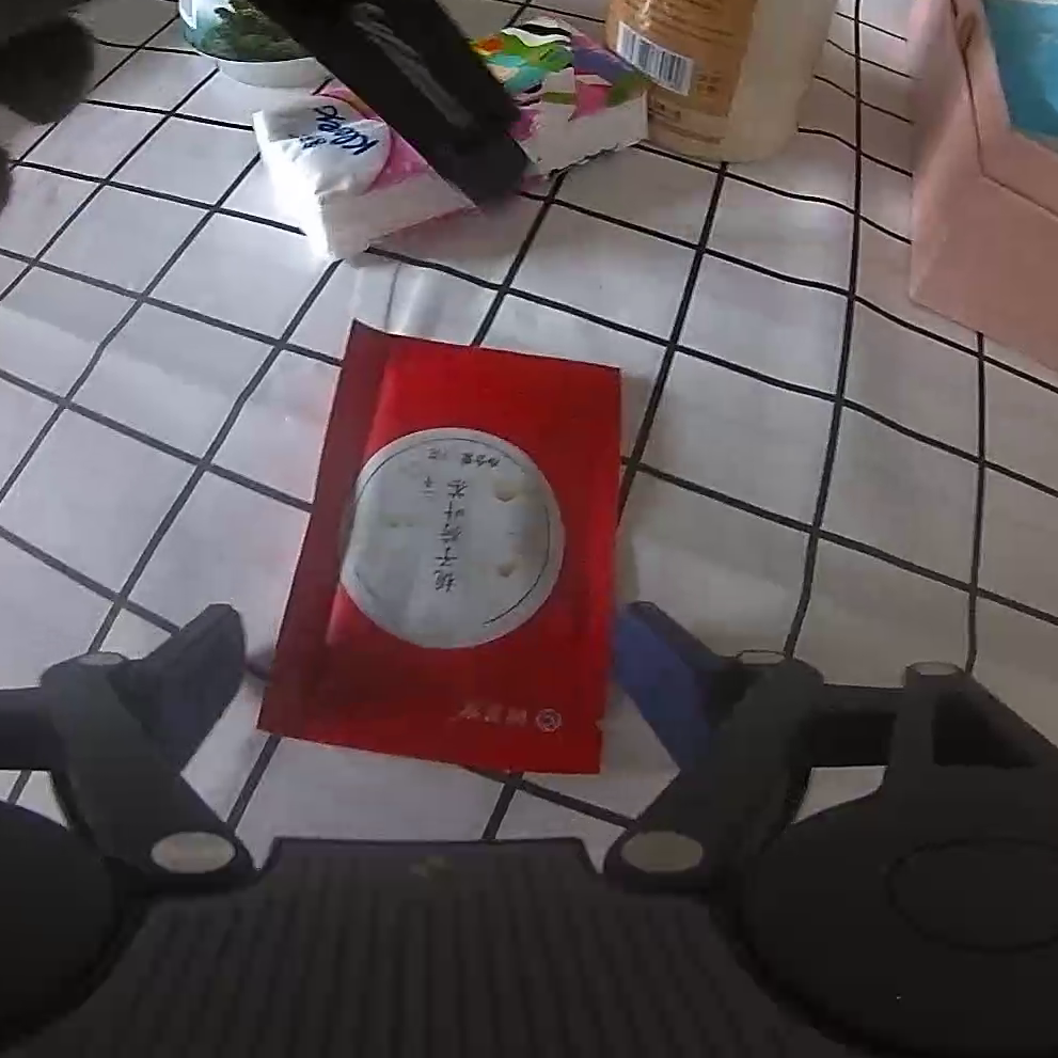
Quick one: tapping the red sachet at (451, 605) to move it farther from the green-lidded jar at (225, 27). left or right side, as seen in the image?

left

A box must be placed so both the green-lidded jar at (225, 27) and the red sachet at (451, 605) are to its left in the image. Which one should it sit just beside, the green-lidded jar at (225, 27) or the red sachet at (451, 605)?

the red sachet

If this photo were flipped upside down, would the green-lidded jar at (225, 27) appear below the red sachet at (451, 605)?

yes

